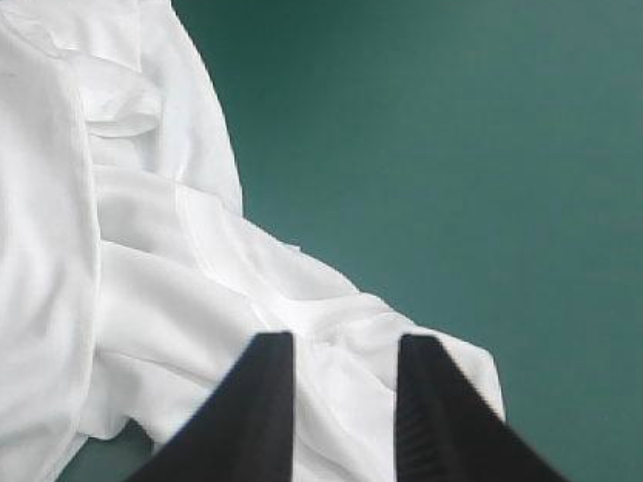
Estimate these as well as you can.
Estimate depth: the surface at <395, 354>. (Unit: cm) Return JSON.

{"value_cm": 41.4}

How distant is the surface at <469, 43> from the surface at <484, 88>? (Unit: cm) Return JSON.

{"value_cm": 3.9}

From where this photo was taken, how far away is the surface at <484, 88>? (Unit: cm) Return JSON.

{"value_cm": 51.7}

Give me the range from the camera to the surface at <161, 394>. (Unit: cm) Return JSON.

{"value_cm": 37.9}

